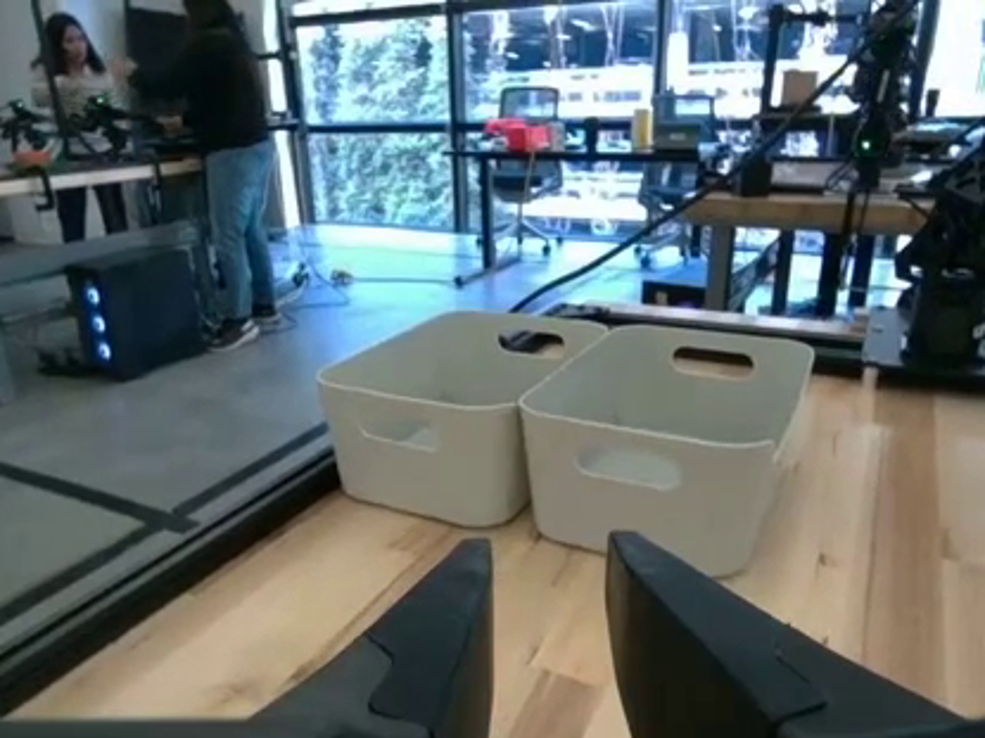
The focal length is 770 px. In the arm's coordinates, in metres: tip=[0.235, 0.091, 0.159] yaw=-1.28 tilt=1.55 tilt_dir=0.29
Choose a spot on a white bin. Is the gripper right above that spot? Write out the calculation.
White bin: pixel (653, 437)
Going straight down, the gripper lands: below the image
Offset right in the image ≈ 0.076 m
Offset up in the image ≈ 0.260 m
Image right, in the arm's axes = (cos(yaw), sin(yaw)) = (cos(-1.28), sin(-1.28)) = (0.287, -0.958)
Image up, in the arm's axes = (-sin(yaw), cos(yaw)) = (0.958, 0.287)
Move = offset right · image right + offset up · image up = 0.076 · (0.287, -0.958) + 0.260 · (0.958, 0.287) = (0.271, 0.002) m
Target = tip + move = (0.235, 0.091) + (0.271, 0.002) = (0.506, 0.093) m
Distance to move = √(0.271² + 0.002²) = 0.271 m
Lined up (within 0.02 m)? 0.271 ≥ 0.02, so no
